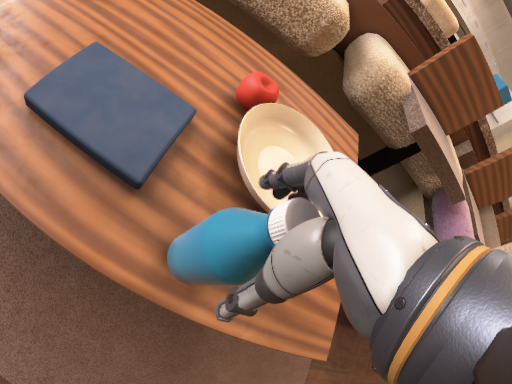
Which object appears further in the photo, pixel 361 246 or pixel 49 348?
pixel 49 348

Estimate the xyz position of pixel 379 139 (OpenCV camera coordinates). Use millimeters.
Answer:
(693, -294, 1224)

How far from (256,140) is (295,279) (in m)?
0.355

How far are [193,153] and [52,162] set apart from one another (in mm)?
211

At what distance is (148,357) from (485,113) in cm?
155.8

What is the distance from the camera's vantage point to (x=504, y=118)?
202.0 cm

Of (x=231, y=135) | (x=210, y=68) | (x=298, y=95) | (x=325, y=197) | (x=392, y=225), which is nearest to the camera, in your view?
(x=392, y=225)

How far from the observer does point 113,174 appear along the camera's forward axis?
0.282 metres

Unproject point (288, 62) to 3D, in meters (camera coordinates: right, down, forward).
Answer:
(0.158, -0.629, 1.061)

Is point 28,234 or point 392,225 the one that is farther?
point 28,234

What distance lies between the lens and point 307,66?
104.7cm

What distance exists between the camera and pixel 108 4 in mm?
354

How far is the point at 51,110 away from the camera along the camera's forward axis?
0.739ft

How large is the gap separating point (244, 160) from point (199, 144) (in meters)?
0.078

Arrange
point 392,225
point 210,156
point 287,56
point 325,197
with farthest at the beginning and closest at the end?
point 287,56, point 210,156, point 325,197, point 392,225

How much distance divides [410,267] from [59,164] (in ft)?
1.162

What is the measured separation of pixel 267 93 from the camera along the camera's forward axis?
16.17 inches

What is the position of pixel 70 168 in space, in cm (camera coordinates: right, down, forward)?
(-23.8, -3.0, 24.9)

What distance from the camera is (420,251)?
0.214ft

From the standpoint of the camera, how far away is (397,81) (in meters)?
0.655

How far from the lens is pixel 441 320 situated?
1.62 inches

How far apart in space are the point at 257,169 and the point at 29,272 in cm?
68.0

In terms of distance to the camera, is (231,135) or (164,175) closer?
(164,175)
